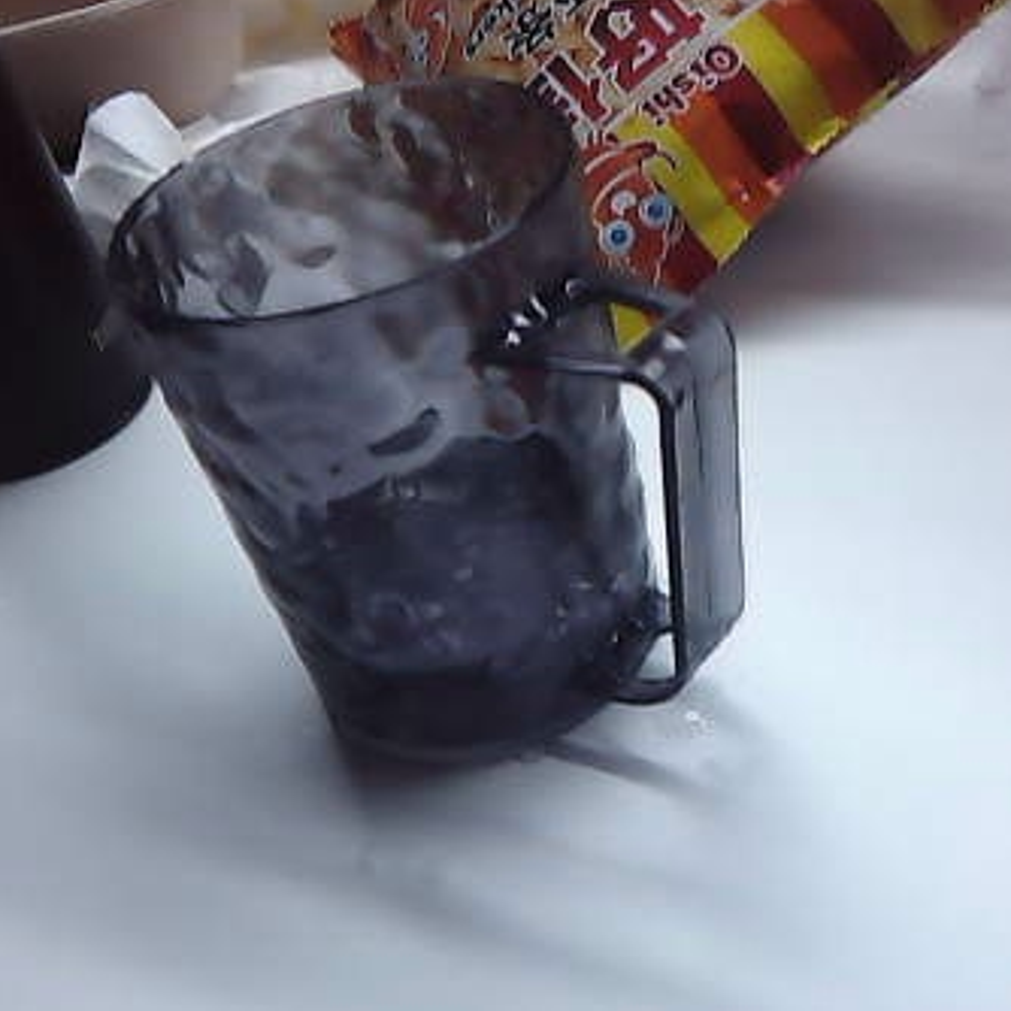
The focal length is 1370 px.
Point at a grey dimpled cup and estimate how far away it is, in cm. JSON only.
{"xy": [443, 594], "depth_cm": 22.7}
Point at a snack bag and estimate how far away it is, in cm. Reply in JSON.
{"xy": [712, 40], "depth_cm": 33.5}
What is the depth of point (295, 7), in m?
0.549
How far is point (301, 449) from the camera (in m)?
0.208
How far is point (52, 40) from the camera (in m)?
0.458
